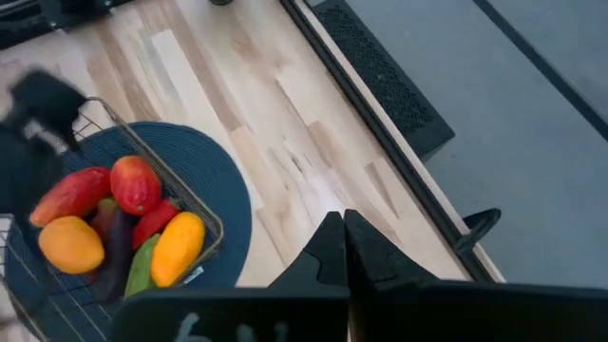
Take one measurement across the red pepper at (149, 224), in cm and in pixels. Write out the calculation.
Physical size ≈ 7.8 cm
Edges: (133, 238), (175, 204)
Apparent size = √((175 - 133)² + (238 - 204)²) = 54 px
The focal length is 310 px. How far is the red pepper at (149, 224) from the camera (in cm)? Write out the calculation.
Depth = focal length · physical size / apparent size = 310 · 7.8 / 54 = 44.8 cm
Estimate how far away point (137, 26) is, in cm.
62.4
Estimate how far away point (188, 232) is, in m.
0.45
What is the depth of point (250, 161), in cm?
53.5
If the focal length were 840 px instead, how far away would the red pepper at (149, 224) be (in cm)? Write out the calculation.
Depth = focal length · physical size / apparent size = 840 · 7.8 / 54 = 121.3 cm
